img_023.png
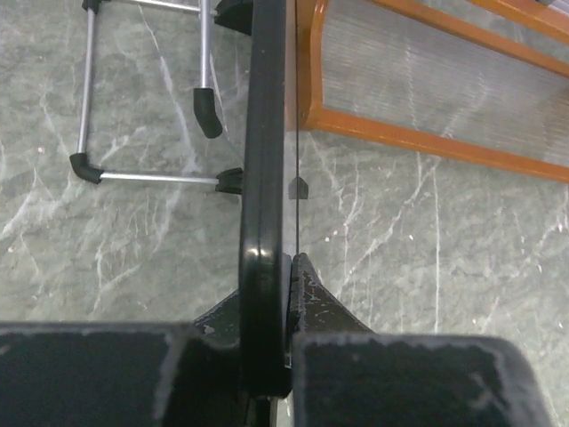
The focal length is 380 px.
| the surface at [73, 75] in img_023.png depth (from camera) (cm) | 29.5 |
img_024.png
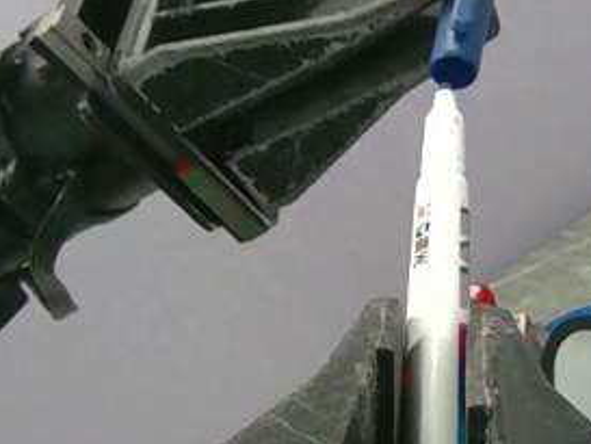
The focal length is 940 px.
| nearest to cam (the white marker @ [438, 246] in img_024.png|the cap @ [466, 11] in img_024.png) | white marker |
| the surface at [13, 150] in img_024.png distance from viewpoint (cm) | 28.4 |
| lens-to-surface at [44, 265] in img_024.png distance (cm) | 30.8 |
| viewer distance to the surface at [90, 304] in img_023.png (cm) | 26.0 |
